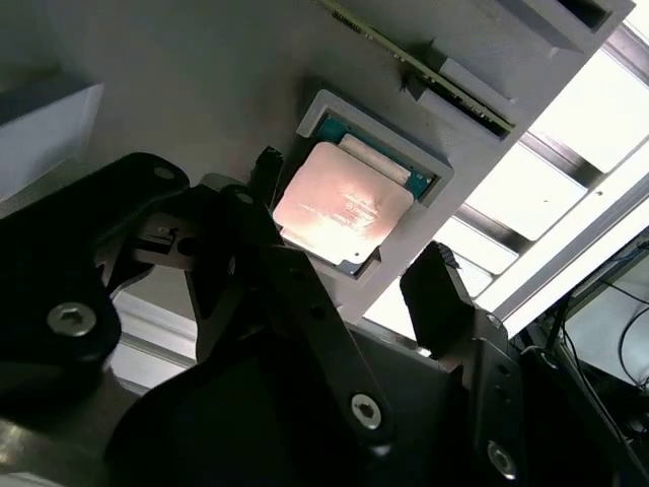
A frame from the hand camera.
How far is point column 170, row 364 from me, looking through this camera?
About 23.4 cm
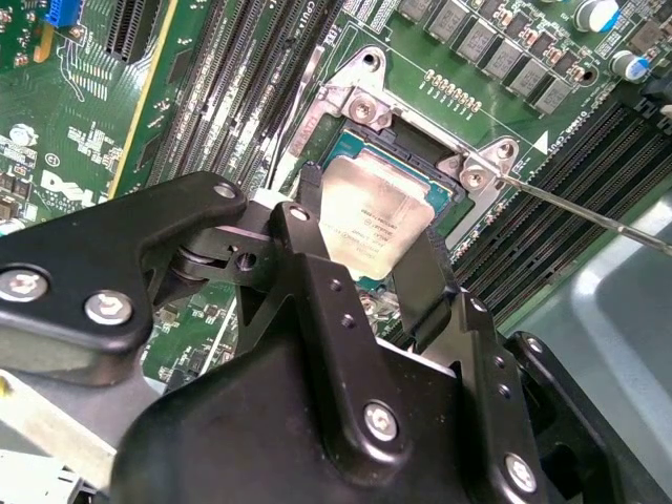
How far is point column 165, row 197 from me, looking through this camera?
About 9.2 cm
